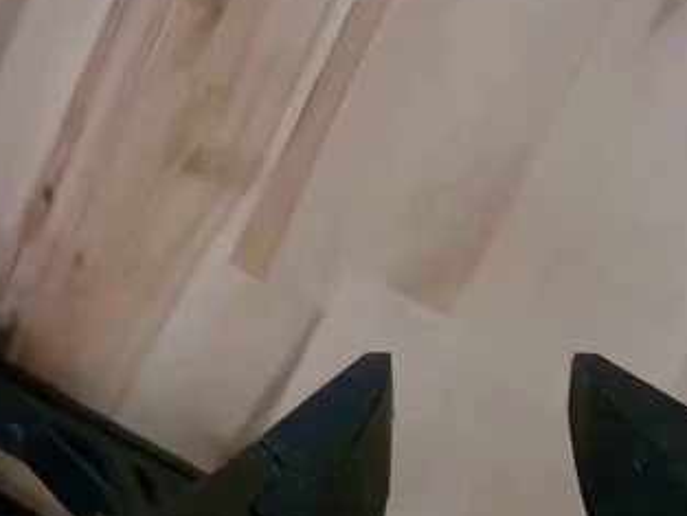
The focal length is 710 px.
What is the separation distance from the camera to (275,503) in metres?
0.064

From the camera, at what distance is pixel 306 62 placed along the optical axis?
10.99 inches

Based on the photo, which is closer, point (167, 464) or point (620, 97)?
point (620, 97)

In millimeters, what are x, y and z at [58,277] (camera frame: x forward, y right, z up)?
(311, -117, -8)

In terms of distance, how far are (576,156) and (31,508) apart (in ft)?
0.848

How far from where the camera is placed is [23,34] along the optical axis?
11.95 inches

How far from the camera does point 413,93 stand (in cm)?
27.1

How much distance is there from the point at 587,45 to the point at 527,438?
0.500 feet

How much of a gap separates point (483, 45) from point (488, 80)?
0.043ft

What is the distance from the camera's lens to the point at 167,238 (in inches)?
11.75

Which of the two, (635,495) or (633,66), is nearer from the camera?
(635,495)

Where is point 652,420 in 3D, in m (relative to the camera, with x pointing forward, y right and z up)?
(0.078, 0.036, -0.019)

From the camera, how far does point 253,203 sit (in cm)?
28.9

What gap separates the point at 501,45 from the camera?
0.860 feet

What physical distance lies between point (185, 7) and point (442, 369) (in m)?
0.175

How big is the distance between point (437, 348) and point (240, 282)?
8.4cm

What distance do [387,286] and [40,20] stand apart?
0.578ft

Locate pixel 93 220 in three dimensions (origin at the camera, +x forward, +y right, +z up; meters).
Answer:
(0.305, -0.101, 0.015)

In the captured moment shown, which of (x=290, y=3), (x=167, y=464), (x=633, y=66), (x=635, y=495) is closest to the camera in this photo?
(x=635, y=495)

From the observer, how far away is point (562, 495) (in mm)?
273

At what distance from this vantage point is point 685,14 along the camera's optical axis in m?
0.246

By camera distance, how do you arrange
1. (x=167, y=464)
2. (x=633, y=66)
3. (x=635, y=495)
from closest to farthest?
(x=635, y=495)
(x=633, y=66)
(x=167, y=464)

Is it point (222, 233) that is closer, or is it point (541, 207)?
point (541, 207)
